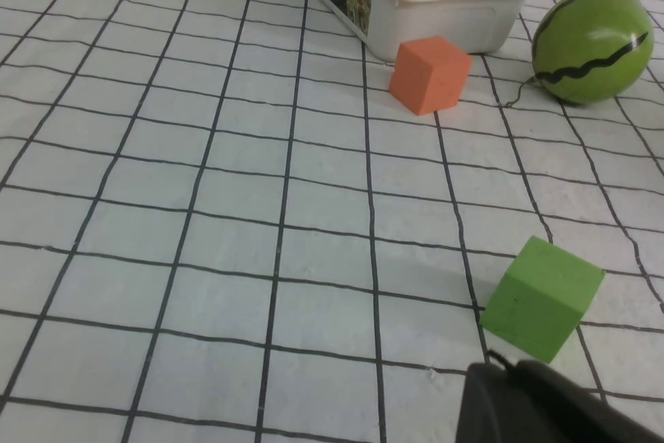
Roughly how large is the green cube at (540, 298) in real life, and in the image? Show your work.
Real span: about 4.6 cm
Endpoints: (514, 345), (568, 252)
Apparent span = sqrt((568 - 514)^2 + (345 - 252)^2) = 108 px
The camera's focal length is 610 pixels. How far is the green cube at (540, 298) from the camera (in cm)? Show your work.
Distance from the camera = focal length * real span / apparent span = 610 * 4.6 / 108 = 26.0 cm
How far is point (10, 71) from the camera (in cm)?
38.9
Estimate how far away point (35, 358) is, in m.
0.239
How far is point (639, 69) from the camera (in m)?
0.408
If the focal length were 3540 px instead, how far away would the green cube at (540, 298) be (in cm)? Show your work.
Distance from the camera = focal length * real span / apparent span = 3540 * 4.6 / 108 = 150.8 cm
